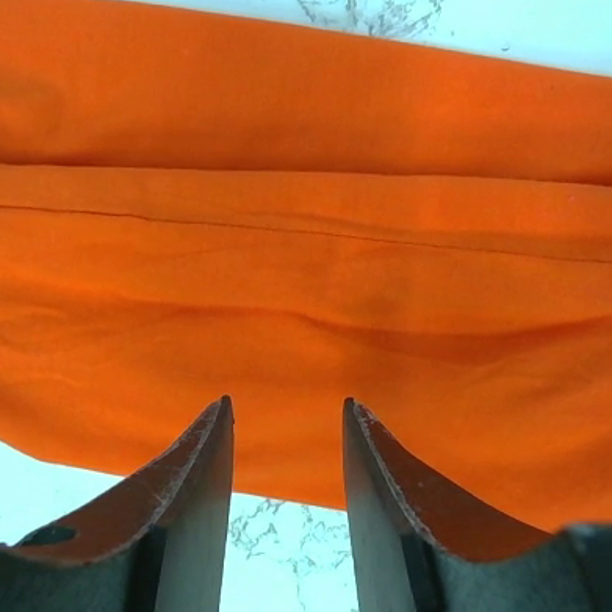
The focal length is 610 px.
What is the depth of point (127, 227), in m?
0.21
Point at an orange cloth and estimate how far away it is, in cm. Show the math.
Location: (90, 216)
Endpoints: (259, 493), (328, 33)
Apparent span = sqrt((328 - 259)^2 + (493 - 33)^2) = 465 px
Physical span ≈ 17.2 cm
Depth = focal length * physical span / apparent span = 610 * 17.2 / 465 = 22.6 cm
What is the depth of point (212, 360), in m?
0.23
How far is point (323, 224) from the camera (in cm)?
20.4
